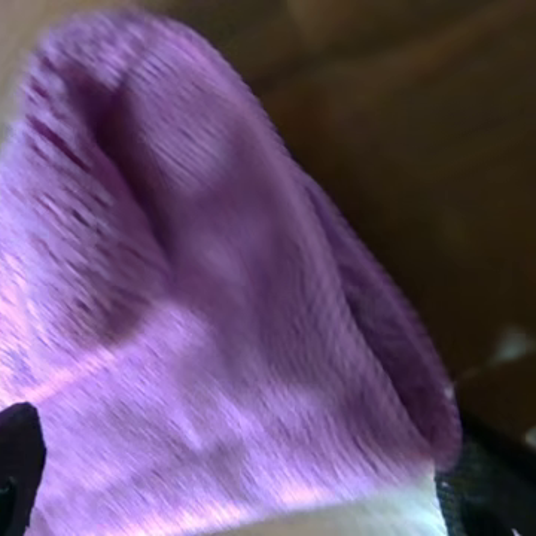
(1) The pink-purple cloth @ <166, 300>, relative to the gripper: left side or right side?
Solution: Left
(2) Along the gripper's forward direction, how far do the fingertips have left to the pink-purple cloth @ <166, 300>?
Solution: 0.032 m
